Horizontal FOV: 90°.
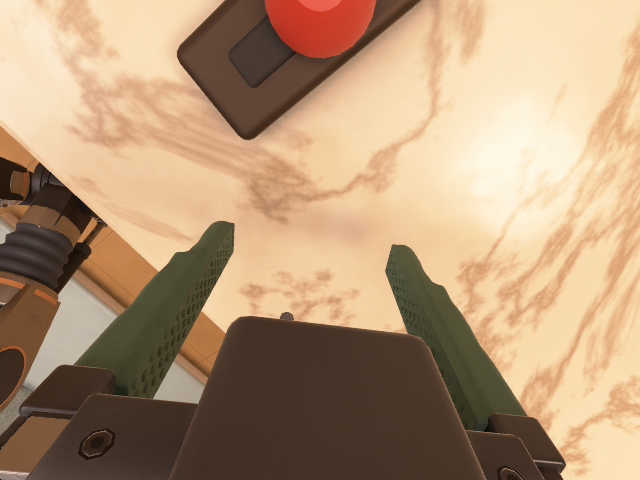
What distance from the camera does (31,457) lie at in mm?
54

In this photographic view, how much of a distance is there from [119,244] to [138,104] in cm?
121.9

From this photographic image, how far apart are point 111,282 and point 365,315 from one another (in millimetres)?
1348

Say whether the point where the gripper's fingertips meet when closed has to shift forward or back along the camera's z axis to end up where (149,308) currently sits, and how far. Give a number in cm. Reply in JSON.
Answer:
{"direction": "back", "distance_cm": 7.4}

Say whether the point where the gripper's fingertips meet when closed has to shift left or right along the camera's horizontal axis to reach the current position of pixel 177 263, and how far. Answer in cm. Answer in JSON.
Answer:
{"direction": "left", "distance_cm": 4.9}

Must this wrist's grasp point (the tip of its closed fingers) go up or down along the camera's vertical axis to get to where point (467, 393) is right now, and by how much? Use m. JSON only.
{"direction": "down", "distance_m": 0.036}

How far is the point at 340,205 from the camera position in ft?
0.615

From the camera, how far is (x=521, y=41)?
154 mm

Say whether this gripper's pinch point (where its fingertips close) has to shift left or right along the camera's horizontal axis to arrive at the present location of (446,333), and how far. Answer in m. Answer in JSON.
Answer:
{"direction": "right", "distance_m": 0.045}

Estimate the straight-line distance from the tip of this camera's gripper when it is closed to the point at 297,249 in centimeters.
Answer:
3.2

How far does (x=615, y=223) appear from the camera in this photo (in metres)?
0.191

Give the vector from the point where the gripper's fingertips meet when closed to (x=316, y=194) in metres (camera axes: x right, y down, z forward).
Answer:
(0.002, -0.030, 0.016)

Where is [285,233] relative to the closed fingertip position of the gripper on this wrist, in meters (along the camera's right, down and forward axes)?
(-0.017, -0.008, 0.026)

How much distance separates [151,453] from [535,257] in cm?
22.2

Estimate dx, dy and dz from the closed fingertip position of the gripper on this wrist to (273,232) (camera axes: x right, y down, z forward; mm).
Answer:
(-24, -9, 26)

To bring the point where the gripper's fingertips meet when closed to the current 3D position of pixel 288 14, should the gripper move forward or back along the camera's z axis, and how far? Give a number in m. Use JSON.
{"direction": "back", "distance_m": 0.054}

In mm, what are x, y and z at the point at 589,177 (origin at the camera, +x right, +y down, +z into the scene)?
(151, -35, 180)

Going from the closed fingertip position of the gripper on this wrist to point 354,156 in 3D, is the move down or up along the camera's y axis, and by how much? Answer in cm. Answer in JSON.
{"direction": "up", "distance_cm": 5.0}

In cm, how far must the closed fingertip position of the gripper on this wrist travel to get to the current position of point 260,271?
5.3

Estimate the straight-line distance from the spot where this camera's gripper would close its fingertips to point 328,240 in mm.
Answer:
30
